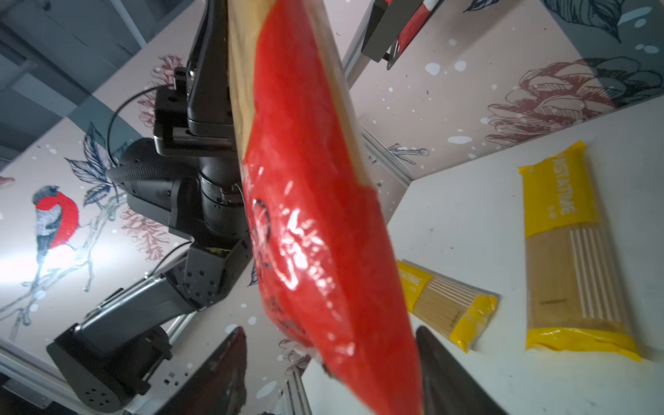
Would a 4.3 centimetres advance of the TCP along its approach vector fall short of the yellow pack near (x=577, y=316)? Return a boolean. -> true
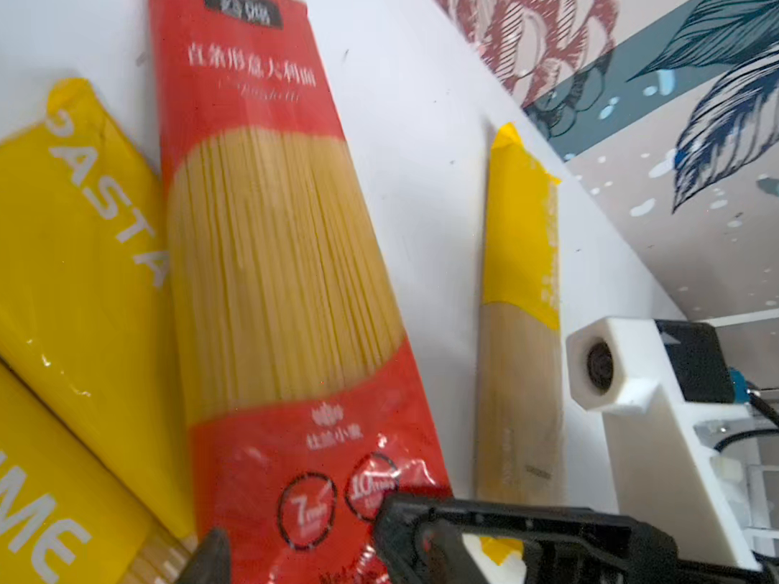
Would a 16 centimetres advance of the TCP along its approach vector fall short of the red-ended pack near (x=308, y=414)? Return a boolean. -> false
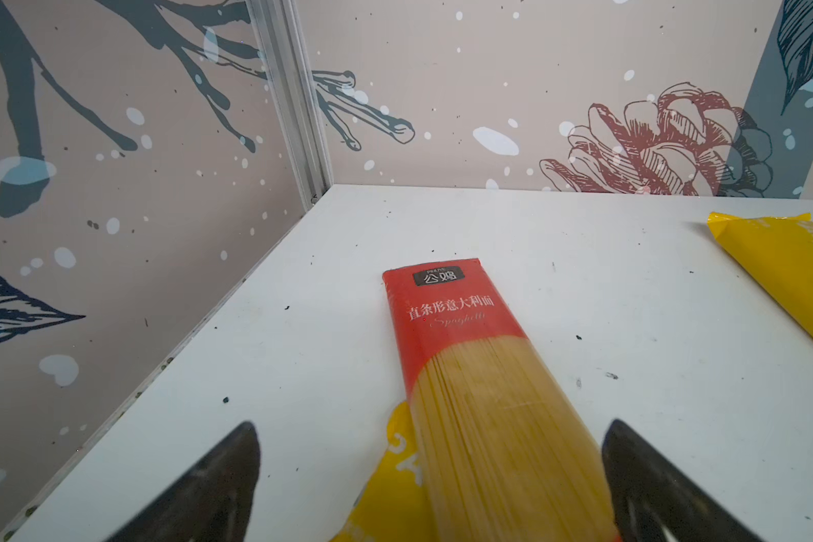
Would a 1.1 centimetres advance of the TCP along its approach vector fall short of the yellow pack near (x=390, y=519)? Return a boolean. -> true
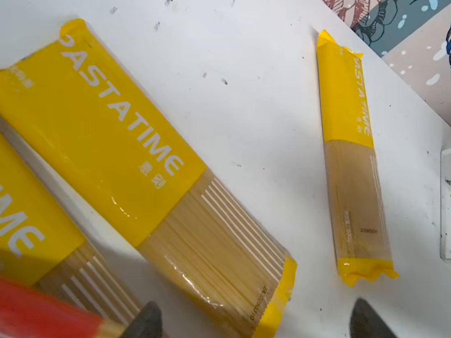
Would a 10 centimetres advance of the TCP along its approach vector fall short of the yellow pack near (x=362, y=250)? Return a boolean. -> true
